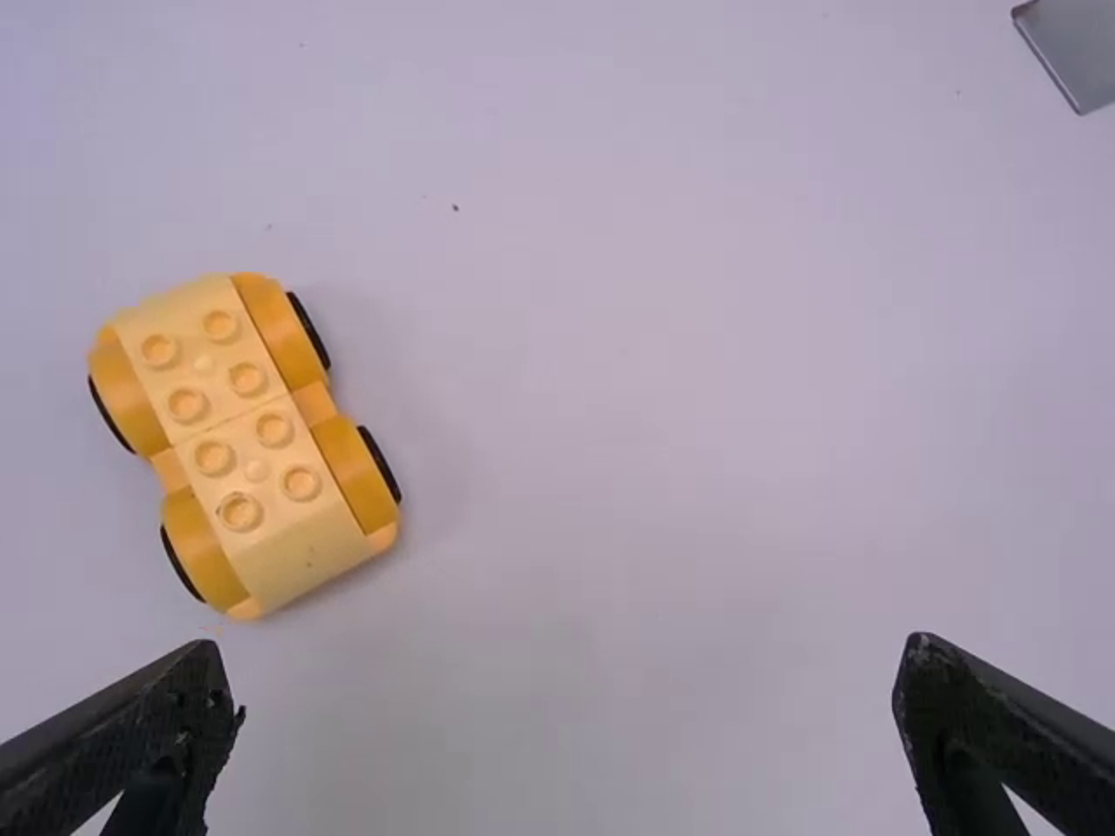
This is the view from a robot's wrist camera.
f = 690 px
length of the yellow block build: 9 centimetres
the yellow block build width across: 5 centimetres
